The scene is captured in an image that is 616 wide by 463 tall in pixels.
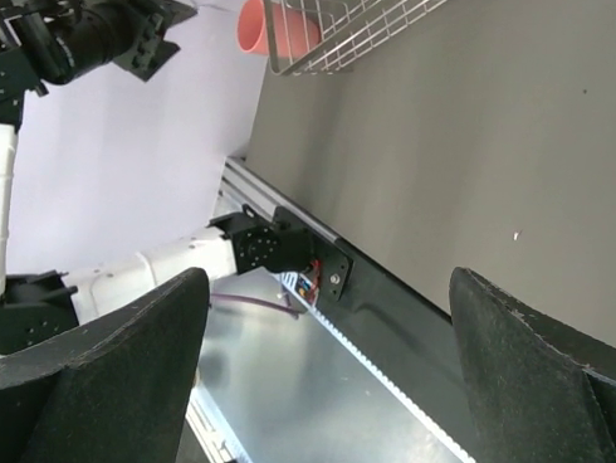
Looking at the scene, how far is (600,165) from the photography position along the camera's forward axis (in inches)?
16.32

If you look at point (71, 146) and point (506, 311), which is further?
point (71, 146)

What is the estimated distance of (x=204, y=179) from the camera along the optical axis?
38.10 inches

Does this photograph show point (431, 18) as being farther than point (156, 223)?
No

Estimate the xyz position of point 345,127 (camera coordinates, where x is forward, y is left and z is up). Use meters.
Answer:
(0.687, -0.053, 0.146)

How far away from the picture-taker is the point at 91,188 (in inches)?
33.79

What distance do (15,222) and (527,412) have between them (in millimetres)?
892

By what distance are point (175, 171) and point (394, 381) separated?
55.7 centimetres

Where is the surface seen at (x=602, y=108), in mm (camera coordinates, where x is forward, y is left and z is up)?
(410, -260, 108)

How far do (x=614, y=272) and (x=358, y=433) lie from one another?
1.335 feet

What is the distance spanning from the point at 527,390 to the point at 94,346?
7.8cm

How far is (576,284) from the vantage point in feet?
1.434

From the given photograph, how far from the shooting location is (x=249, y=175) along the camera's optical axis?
2.948ft

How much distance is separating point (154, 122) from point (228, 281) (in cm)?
32.4

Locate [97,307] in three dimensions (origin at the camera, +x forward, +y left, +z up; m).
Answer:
(0.569, 0.235, -0.085)

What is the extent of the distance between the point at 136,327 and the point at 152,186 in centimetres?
86.2

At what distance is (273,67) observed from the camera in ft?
2.053

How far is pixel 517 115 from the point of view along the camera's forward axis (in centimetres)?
47.6

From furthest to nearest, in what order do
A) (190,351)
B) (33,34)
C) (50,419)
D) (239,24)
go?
(239,24) → (33,34) → (190,351) → (50,419)

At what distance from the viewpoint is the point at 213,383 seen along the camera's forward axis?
3.366 ft

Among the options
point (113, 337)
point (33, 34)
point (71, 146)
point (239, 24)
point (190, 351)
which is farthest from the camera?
point (71, 146)

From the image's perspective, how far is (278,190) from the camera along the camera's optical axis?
828 mm

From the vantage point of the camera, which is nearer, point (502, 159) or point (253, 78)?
point (502, 159)
